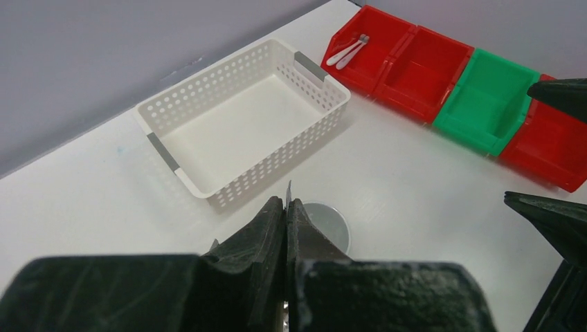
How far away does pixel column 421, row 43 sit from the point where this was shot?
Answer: Somewhere near 61.7 centimetres.
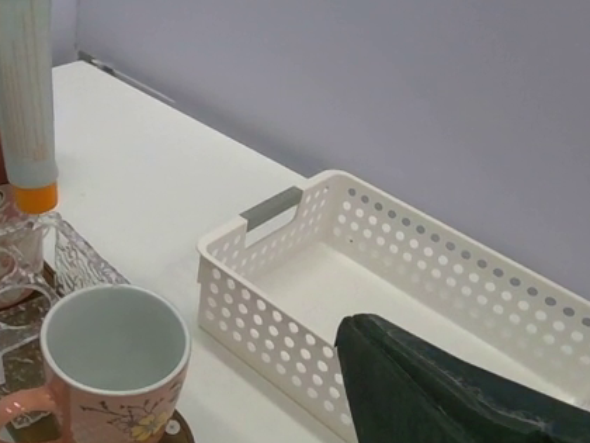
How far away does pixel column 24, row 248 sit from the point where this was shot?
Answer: Somewhere near 38.6 centimetres.
